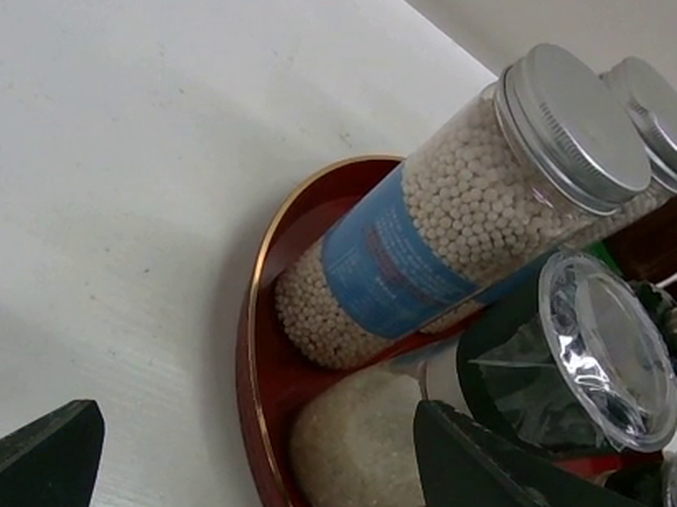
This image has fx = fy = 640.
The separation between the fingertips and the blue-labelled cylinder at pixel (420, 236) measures 4.3 in.
